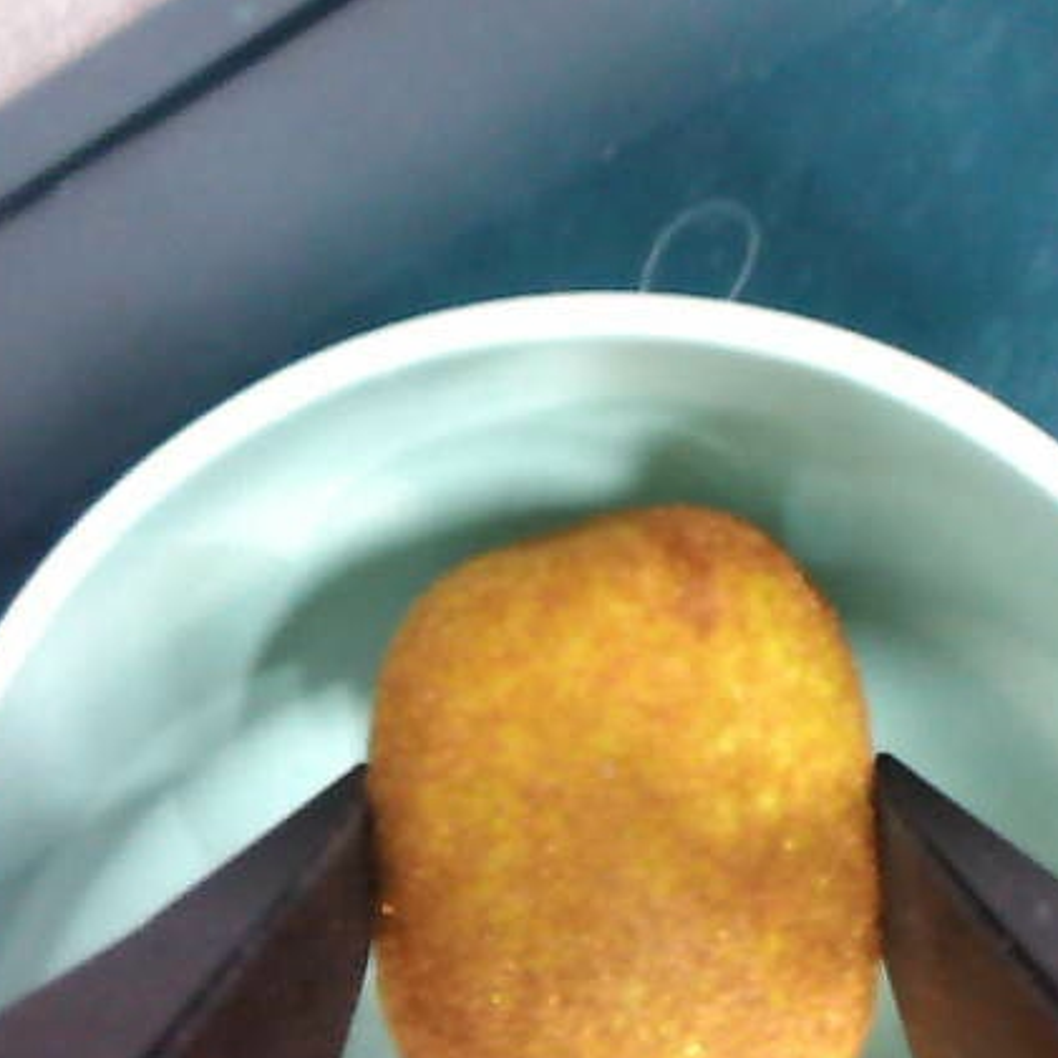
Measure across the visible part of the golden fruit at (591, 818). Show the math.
Real size ≈ 4.8 cm
Edges: (375, 827), (871, 807)
Size in pixels = √((871 − 375)² + (827 − 807)²) = 496 px
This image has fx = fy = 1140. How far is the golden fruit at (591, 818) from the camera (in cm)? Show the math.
Depth = focal length × real size ÷ size in pixels = 1140 × 4.8 ÷ 496 = 11.0 cm
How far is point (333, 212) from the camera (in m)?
0.153
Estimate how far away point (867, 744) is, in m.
0.115
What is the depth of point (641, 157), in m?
0.153
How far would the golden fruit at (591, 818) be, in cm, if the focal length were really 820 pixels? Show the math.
Depth = focal length × real size ÷ size in pixels = 820 × 4.8 ÷ 496 = 7.9 cm
